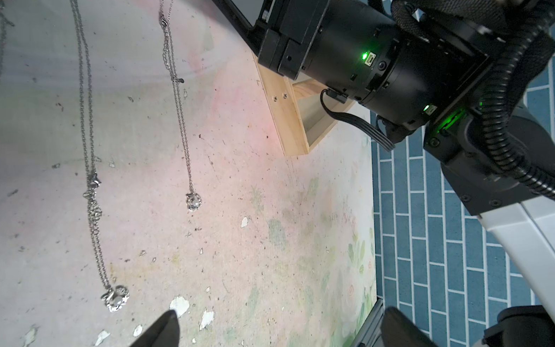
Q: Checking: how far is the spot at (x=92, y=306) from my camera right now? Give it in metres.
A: 0.154 m.
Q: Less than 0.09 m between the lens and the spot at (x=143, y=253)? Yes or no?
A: no
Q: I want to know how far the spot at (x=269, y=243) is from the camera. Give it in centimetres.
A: The camera is 30.0 cm from the spot at (x=269, y=243).
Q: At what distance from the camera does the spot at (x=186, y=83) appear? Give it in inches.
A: Looks like 8.4 in.
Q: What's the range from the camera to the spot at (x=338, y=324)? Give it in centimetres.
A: I'd estimate 46.4 cm.
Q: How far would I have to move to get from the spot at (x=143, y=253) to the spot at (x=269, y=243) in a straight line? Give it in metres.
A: They're about 0.153 m apart.
